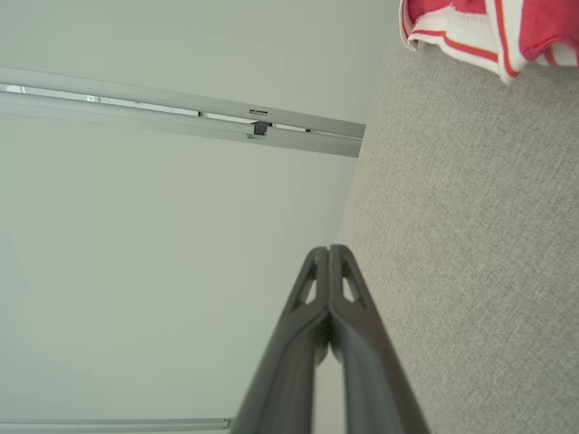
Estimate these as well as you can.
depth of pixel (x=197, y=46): 63 cm
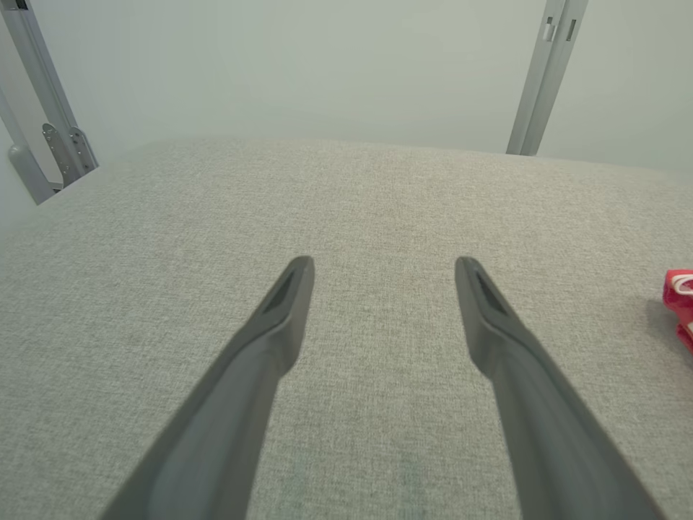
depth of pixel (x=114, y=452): 16 cm
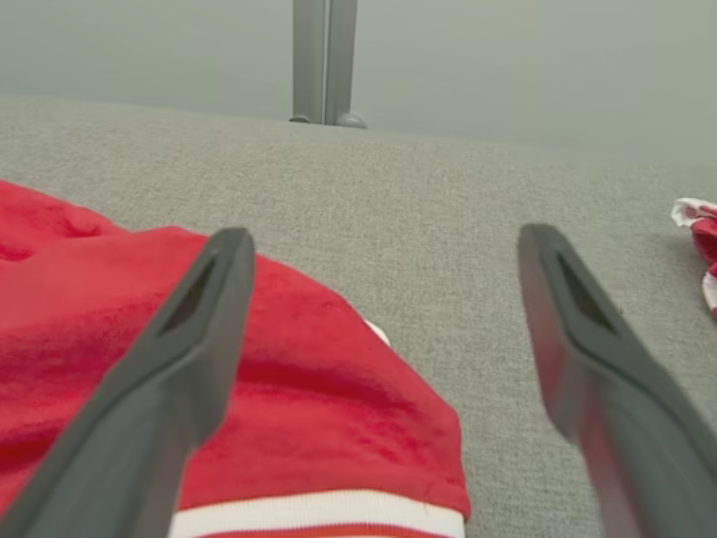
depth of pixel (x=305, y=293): 21 cm
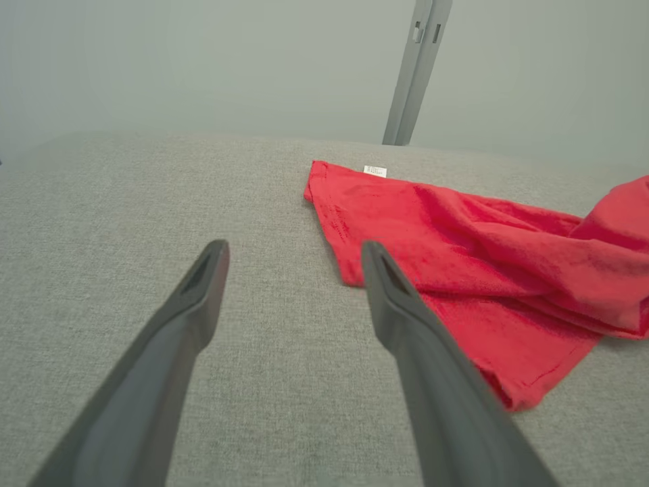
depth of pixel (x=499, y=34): 68 cm
